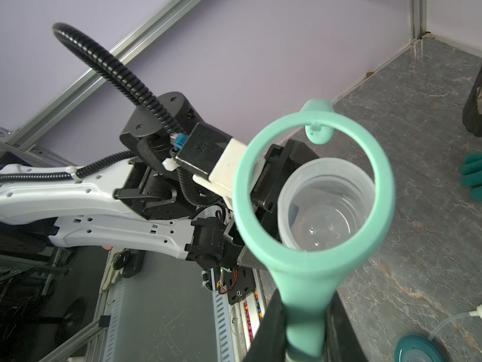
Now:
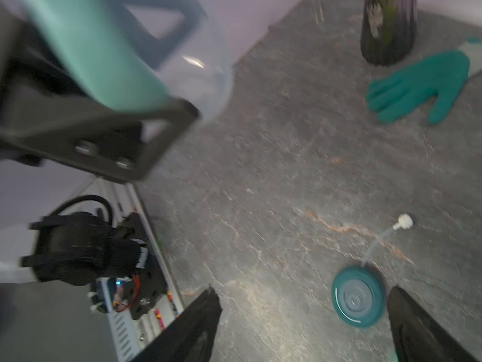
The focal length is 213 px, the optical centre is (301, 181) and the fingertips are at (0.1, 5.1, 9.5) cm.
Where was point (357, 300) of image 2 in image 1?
out of view
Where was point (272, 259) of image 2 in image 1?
[343, 297]
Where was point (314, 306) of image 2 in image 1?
[376, 356]
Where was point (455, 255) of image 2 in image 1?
out of view
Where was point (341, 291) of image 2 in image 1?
[405, 355]
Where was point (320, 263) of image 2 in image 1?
[387, 319]
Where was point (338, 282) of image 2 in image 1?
[404, 346]
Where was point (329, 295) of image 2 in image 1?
[392, 353]
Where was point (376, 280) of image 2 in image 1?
[443, 359]
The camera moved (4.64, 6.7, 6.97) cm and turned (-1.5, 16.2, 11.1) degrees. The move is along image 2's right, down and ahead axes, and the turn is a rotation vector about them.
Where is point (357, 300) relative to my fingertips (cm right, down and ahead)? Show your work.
Same point in image 1: out of view, so can't triangulate
Depth ~ 26.6 cm
Right of the camera ~ 7.1 cm
Down from the camera ~ 13.9 cm
Offset = (right, down, depth) - fingertips = (7.1, 13.9, 26.6) - (0.1, 5.1, 9.5) = (7.0, 8.8, 17.1) cm
Would closing now pinch that exact spot? no
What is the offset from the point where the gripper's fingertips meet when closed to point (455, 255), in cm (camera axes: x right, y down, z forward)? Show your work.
Same point in image 1: out of view, so can't triangulate
Depth ~ 27.4 cm
Right of the camera ~ 19.9 cm
Down from the camera ~ 8.9 cm
Offset = (right, down, depth) - fingertips = (19.9, 8.9, 27.4) - (0.1, 5.1, 9.5) = (19.8, 3.8, 17.9) cm
Would closing now pinch that exact spot? no
